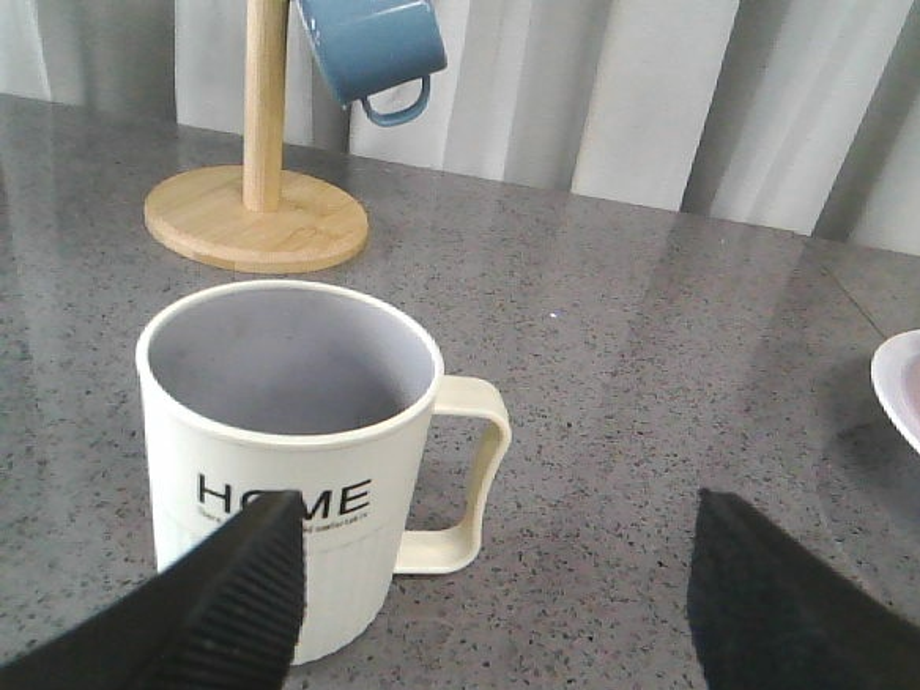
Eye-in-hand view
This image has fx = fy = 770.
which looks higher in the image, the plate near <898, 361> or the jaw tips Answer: The plate near <898, 361>
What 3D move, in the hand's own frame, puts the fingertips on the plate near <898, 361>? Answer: 21.6 cm to the right, 7.8 cm down and 29.6 cm forward
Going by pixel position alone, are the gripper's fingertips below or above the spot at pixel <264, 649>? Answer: Above
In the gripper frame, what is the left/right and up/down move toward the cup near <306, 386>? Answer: 7.0 cm to the left and 3.3 cm down
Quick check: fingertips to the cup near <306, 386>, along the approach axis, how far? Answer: About 15.4 cm
